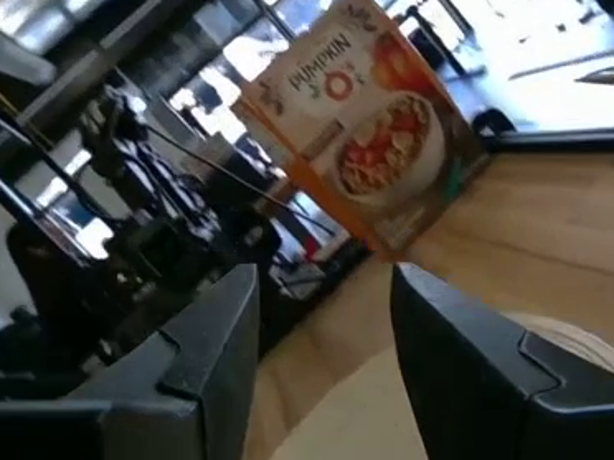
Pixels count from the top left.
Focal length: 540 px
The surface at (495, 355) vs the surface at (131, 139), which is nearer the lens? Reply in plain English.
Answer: The surface at (495, 355) is closest.
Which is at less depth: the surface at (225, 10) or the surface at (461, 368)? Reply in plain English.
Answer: That would be the surface at (461, 368).
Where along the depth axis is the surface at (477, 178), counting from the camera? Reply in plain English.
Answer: Depth: 72.1 cm.
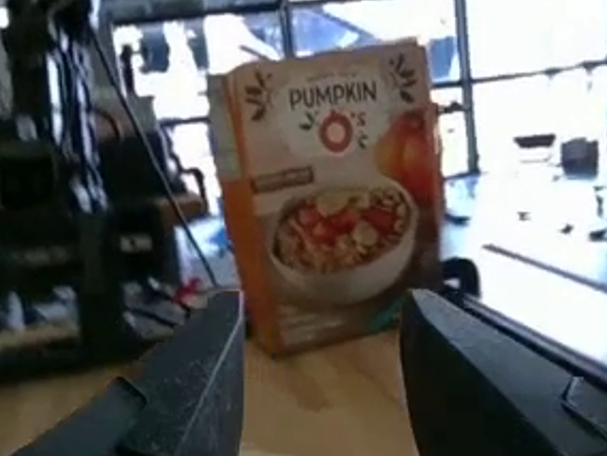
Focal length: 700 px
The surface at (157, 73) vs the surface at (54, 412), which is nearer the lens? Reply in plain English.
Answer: The surface at (54, 412) is closest.
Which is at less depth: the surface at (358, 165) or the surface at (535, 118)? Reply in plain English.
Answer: That would be the surface at (358, 165).
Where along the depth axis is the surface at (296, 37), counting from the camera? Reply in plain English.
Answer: Depth: 478.6 cm.
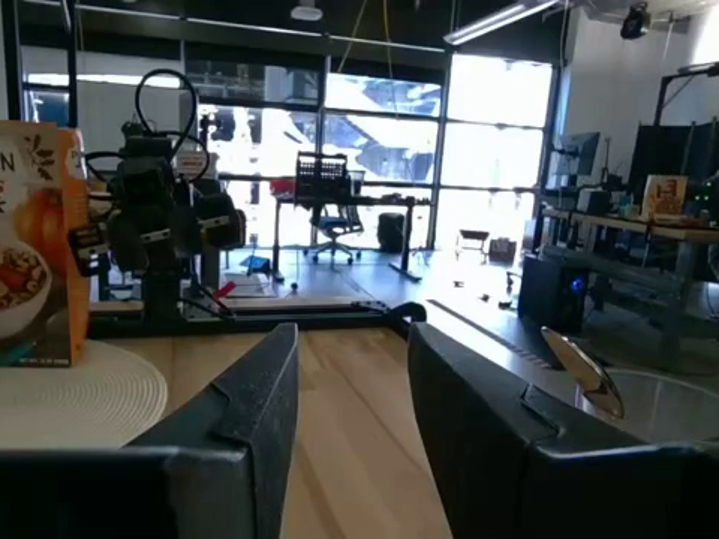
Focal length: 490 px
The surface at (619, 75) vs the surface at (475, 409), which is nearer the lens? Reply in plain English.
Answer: The surface at (475, 409) is closest.
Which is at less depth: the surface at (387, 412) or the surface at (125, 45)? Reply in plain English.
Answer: That would be the surface at (387, 412).
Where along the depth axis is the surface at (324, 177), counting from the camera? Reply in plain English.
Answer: Depth: 415.6 cm.
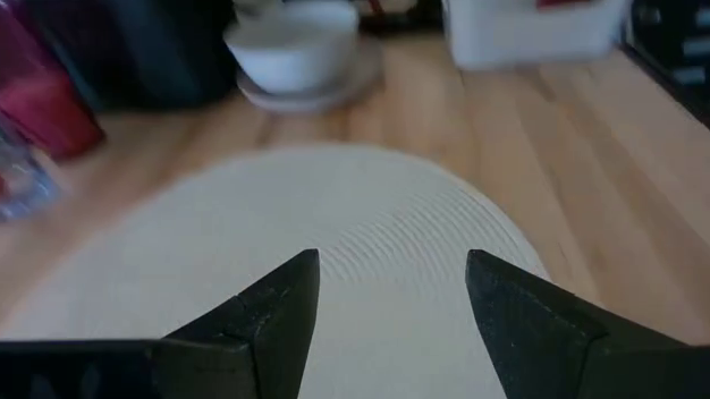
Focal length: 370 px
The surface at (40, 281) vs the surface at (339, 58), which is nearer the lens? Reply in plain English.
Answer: The surface at (40, 281) is closest.
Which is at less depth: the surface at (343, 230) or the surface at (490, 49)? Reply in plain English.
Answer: That would be the surface at (343, 230).
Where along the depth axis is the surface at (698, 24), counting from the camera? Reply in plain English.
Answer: Depth: 49.1 cm.
